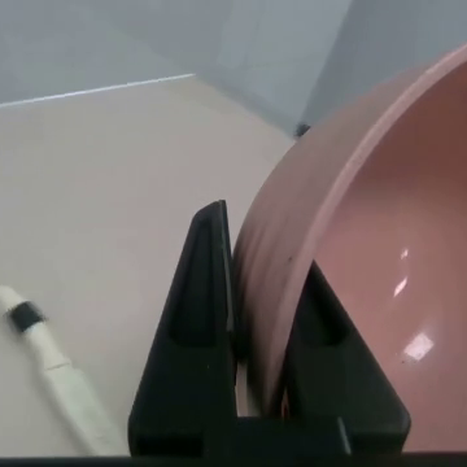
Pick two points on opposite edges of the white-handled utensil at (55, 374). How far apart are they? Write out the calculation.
Real span ≈ 2.5 cm
Edge pixels: (43, 383), (72, 363)
Apparent span = sqrt((72 - 43)^2 + (383 - 363)^2) = 35 px
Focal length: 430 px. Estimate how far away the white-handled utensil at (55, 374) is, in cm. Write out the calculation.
Distance from the camera = focal length * real span / apparent span = 430 * 2.5 / 35 = 30.7 cm
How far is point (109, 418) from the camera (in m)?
0.287
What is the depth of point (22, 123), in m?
0.575
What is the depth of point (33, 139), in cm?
55.7
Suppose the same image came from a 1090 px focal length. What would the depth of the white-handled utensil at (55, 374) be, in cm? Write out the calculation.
Distance from the camera = focal length * real span / apparent span = 1090 * 2.5 / 35 = 77.9 cm
